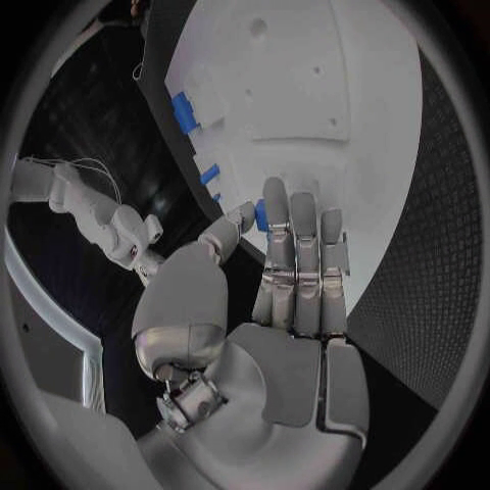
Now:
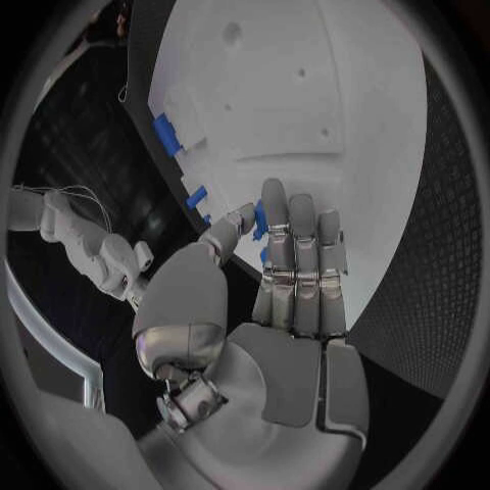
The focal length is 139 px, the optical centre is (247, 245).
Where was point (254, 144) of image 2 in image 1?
[270, 127]
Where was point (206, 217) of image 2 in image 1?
[216, 197]
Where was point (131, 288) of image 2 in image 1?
[139, 258]
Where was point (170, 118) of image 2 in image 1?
[189, 97]
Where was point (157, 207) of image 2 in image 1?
[164, 188]
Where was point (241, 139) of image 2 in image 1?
[258, 121]
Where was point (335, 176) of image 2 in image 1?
[340, 161]
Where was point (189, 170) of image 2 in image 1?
[203, 149]
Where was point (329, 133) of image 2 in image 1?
[336, 122]
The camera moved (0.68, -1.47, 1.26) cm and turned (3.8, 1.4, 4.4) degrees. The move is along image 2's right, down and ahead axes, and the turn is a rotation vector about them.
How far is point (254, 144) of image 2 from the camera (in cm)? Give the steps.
In image 1: (270, 127)
Lens distortion: too large to triangulate
Depth by eye ≈ 11.0 cm
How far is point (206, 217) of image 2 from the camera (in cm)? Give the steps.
In image 1: (216, 197)
Lens distortion: too large to triangulate
Depth by eye ≈ 29.2 cm
